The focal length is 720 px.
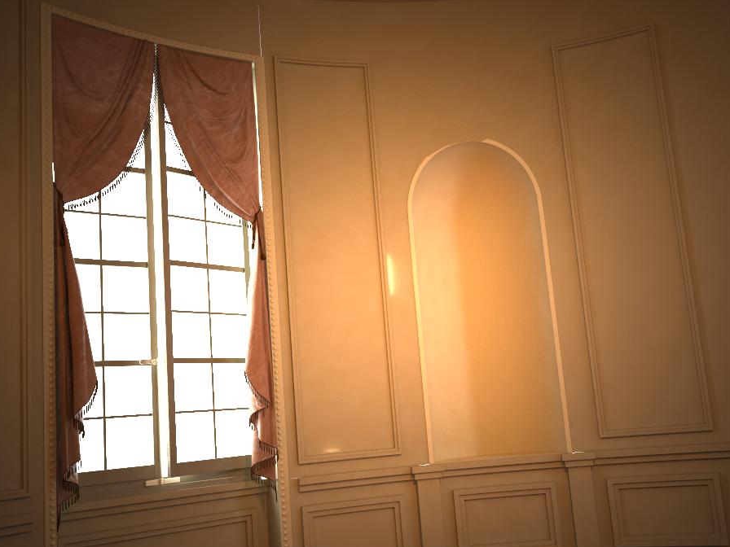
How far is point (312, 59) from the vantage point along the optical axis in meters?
5.23

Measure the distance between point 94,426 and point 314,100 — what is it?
262cm

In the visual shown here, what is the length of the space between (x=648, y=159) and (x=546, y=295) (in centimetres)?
116

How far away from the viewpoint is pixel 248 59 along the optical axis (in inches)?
200

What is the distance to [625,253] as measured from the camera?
4.89 metres

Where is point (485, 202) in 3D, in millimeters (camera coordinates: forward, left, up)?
(5577, -928, 549)

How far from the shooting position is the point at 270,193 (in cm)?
493

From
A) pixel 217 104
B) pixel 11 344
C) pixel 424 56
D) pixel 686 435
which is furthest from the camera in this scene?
pixel 424 56

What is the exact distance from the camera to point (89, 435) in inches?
167

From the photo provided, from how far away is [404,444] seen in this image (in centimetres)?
480

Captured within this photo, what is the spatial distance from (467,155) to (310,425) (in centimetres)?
230

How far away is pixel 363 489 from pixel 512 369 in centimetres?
146

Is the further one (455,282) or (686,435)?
(455,282)

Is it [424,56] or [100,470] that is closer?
[100,470]

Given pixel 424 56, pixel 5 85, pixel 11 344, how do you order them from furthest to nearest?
1. pixel 424 56
2. pixel 5 85
3. pixel 11 344

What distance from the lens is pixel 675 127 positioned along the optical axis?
4888mm

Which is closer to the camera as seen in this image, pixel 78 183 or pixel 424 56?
pixel 78 183

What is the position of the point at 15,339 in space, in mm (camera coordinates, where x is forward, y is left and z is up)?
(3841, 1833, -346)

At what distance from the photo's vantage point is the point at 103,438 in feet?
14.0

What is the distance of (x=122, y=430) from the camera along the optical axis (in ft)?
14.2

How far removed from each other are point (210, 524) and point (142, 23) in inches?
127

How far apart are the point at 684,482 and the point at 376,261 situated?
8.14 ft

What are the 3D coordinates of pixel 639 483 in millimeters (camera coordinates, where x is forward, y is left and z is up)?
(4602, -1789, -1373)
